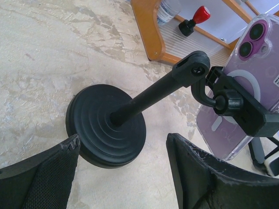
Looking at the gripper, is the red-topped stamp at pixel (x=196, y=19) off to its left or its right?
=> right
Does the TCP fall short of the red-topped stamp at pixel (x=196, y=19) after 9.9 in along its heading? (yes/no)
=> Yes
